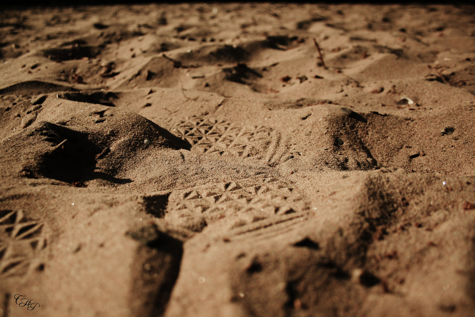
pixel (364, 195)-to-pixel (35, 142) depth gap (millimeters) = 49
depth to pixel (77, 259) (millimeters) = 204
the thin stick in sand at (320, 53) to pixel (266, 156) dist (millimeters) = 217
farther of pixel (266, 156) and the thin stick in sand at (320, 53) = thin stick in sand at (320, 53)
